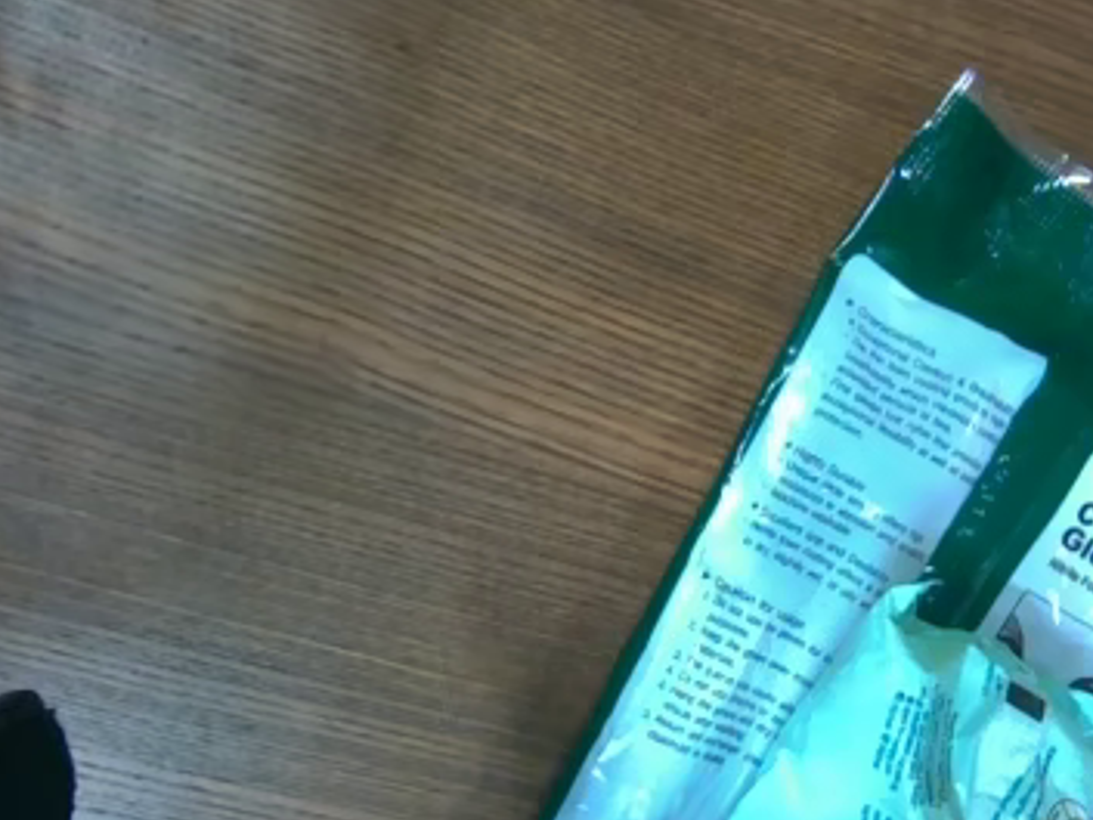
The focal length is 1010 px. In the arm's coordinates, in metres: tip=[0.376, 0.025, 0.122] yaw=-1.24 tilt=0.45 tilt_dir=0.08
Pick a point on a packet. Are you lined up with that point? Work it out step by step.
Packet: at (1026, 338)
Going straight down, the gripper lands at: (562, 526)
Gap right in the image ≈ 0.104 m
Gap up in the image ≈ 0.044 m
Image right, in the arm's axes = (cos(yaw), sin(yaw)) = (cos(-1.24), sin(-1.24)) = (0.325, -0.946)
Image up, in the arm's axes = (-sin(yaw), cos(yaw)) = (0.946, 0.325)
Move = gap right × image right + gap up × image up = 0.104 × (0.325, -0.946) + 0.044 × (0.946, 0.325) = (0.075, -0.084) m
New position = tip + move = (0.376, 0.025) + (0.075, -0.084) = (0.451, -0.059) m
Length of the move = √(0.075² + (-0.084)²) = 0.113 m
Lined up (within 0.02 m)? 0.113 ≥ 0.02, so no
